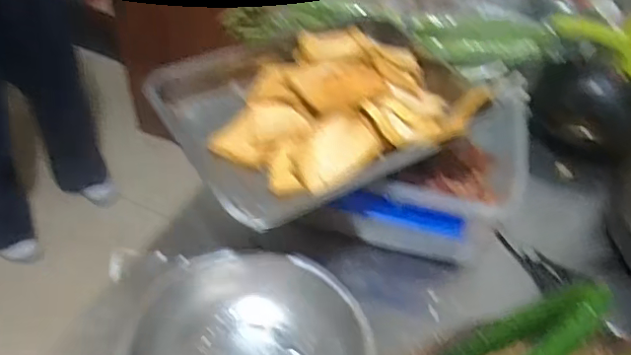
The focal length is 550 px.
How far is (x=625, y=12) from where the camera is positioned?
1.12 meters

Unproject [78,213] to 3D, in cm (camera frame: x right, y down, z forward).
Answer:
(-74.6, 11.3, 174.4)

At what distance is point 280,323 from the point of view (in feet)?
2.15

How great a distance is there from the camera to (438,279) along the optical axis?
0.73 m

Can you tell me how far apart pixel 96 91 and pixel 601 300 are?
1.72 metres

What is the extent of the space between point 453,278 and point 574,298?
19.5cm

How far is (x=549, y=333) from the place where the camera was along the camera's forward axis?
549 millimetres

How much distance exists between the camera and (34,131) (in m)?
1.60

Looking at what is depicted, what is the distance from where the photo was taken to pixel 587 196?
0.85 meters

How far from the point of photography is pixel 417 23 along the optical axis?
94.0 cm

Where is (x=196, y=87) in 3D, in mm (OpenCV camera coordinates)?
(-161, -122, 750)

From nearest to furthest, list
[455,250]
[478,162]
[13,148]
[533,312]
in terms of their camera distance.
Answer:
[533,312], [455,250], [478,162], [13,148]

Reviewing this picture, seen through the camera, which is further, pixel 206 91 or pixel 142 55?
pixel 142 55

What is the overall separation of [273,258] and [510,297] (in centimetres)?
33.9

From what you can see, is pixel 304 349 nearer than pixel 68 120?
Yes

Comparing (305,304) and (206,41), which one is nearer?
(305,304)

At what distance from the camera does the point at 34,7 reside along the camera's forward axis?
4.677 feet

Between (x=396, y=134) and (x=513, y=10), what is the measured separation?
1.761 feet

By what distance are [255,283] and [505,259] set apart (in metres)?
0.35

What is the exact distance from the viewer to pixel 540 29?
3.066 ft

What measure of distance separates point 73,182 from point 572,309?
153.1 cm

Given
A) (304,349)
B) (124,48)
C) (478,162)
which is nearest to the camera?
(304,349)

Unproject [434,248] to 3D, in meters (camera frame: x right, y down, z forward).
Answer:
(0.154, 0.092, 0.721)
